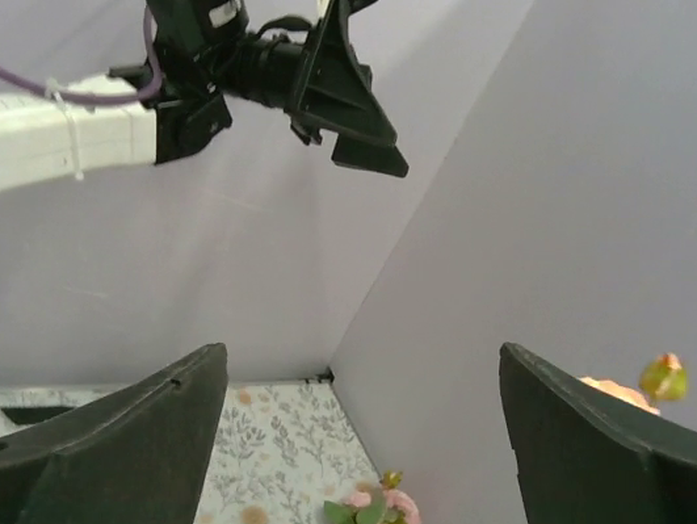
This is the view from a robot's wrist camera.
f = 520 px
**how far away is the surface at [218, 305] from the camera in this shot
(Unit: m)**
Roughly 0.834m from the viewpoint.

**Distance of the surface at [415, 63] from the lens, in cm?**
That's 74.0cm.

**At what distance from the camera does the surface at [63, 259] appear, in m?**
Roughly 0.675m.

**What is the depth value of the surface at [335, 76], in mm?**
It's about 410mm away.

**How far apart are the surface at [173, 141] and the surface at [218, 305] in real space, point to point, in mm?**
roughly 425mm

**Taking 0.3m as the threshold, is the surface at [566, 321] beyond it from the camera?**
Yes.

